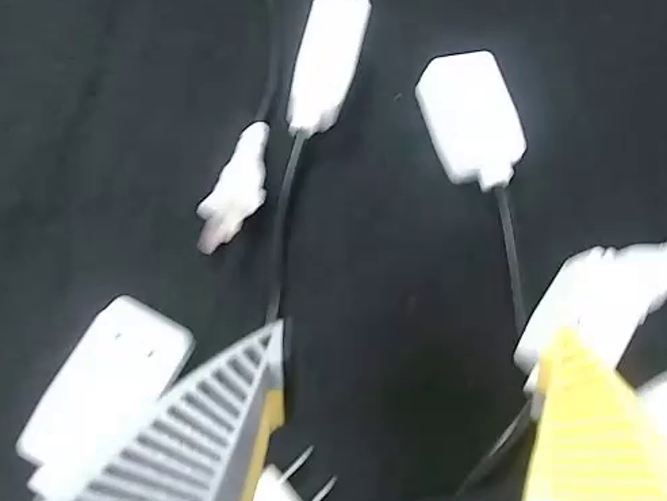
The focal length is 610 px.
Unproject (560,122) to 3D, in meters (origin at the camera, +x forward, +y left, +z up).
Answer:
(0.274, -0.100, 0.057)

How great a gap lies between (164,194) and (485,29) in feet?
0.53

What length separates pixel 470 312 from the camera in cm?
24.1

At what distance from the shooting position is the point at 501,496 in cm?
22.5

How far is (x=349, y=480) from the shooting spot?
0.22 m

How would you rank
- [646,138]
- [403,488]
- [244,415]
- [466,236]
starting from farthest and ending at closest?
[646,138]
[466,236]
[403,488]
[244,415]

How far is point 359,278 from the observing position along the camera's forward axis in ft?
0.77

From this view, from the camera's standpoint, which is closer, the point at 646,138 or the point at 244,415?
the point at 244,415

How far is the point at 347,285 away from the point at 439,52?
0.379 feet

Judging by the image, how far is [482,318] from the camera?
0.791 ft

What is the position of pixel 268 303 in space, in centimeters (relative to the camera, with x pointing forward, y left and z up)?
(22.6, 2.4, -2.0)

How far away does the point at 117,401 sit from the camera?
0.623 ft

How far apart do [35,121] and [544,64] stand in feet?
0.71

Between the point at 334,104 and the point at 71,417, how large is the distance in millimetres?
139

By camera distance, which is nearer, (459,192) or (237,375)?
(237,375)

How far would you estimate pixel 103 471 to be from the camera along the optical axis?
0.276 feet

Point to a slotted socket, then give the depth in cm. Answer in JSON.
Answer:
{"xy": [106, 377], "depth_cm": 19.0}

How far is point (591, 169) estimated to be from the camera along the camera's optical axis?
27.0 centimetres
